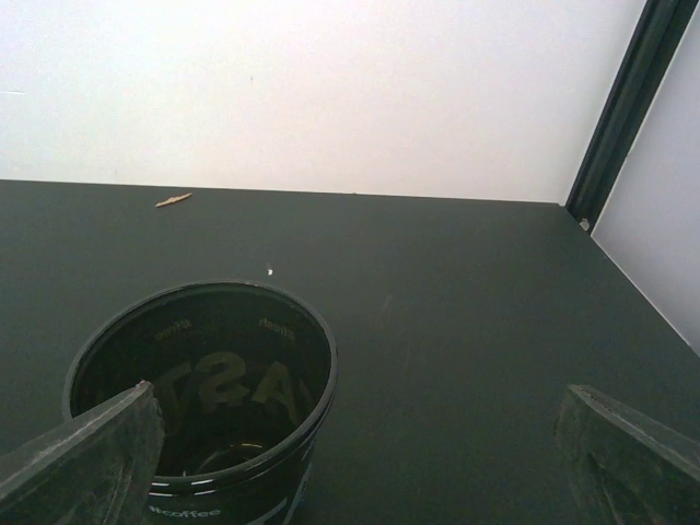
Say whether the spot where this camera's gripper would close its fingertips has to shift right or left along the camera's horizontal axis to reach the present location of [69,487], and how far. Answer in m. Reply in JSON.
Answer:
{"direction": "left", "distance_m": 0.046}

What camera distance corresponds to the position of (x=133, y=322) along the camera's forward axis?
0.542ft

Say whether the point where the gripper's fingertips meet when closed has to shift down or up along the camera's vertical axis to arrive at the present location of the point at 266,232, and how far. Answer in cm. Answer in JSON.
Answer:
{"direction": "up", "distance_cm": 6.2}

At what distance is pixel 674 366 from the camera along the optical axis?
286mm

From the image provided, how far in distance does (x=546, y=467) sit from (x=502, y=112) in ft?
1.179

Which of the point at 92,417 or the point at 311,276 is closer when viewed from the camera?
the point at 92,417

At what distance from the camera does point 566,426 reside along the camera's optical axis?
0.091 metres

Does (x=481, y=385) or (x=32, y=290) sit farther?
(x=32, y=290)

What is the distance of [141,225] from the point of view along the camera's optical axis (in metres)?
0.395

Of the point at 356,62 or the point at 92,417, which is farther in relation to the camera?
the point at 356,62

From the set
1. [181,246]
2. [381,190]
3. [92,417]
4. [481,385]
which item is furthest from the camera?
[381,190]

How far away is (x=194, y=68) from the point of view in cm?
42.3

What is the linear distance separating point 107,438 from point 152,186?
0.439m

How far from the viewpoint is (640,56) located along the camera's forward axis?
1.336ft

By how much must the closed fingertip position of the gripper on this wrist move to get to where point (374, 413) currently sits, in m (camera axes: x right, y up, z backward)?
(0.014, -0.052, -0.148)

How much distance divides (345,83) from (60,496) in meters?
0.431

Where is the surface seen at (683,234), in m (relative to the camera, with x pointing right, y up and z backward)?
(0.300, 0.026, -0.376)

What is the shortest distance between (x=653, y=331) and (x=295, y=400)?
0.918ft

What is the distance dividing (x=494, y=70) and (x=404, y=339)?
303 mm

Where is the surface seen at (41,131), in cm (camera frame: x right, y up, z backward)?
(-33.1, 14.3, -45.9)

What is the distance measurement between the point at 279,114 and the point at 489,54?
8.66 inches

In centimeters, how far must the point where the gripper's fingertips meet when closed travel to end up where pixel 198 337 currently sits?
11.4

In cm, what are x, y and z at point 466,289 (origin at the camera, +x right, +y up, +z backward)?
(9.7, -2.0, -34.5)

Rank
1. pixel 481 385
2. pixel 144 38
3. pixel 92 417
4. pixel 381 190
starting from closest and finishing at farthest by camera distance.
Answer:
pixel 92 417 < pixel 481 385 < pixel 144 38 < pixel 381 190

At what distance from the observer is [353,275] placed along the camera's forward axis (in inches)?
13.86

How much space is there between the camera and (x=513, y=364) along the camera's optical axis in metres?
0.280

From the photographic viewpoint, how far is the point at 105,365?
153 mm
